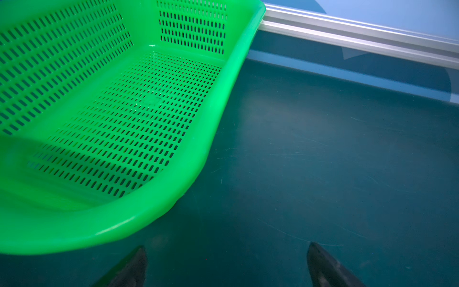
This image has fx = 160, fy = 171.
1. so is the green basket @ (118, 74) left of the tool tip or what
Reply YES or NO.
YES.
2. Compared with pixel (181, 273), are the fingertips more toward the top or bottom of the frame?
Top.
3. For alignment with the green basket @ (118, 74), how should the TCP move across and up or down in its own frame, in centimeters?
Left by 19.0cm, up by 7.1cm.
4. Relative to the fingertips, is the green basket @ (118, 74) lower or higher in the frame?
Higher.
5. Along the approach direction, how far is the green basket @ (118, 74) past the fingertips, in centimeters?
24.3cm.
